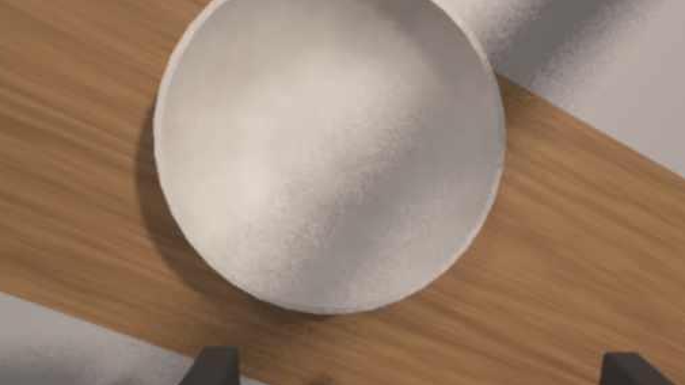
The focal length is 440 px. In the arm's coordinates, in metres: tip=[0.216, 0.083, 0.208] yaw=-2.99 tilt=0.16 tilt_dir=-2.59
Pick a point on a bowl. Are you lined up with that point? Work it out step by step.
Bowl: at (330, 134)
Spot straight below the gripper: (357, 262)
Gap right in the image ~ -0.013 m
Gap up in the image ~ 0.063 m
Image right, in the arm's axes = (cos(yaw), sin(yaw)) = (cos(-2.99), sin(-2.99)) = (-0.989, -0.151)
Image up, in the arm's axes = (-sin(yaw), cos(yaw)) = (0.151, -0.989)
Move = gap right * image right + gap up * image up = -0.013 * (-0.989, -0.151) + 0.063 * (0.151, -0.989) = (0.022, -0.060) m
Goal = tip + move = (0.216, 0.083) + (0.022, -0.060) = (0.238, 0.023) m
Length of the move = sqrt(0.022**2 + (-0.060)**2) = 0.064 m
Lined up (within 0.02 m)? 0.064 >= 0.02, so no
